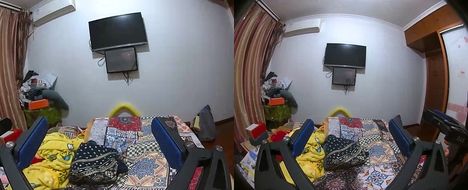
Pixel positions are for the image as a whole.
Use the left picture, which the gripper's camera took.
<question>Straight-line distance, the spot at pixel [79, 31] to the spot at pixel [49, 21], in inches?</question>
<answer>25.4 in</answer>
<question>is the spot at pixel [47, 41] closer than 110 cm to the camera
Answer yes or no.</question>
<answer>no</answer>
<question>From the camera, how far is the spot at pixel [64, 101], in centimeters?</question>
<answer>175.6 cm</answer>
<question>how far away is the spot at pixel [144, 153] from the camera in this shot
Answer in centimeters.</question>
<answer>56.0 cm</answer>
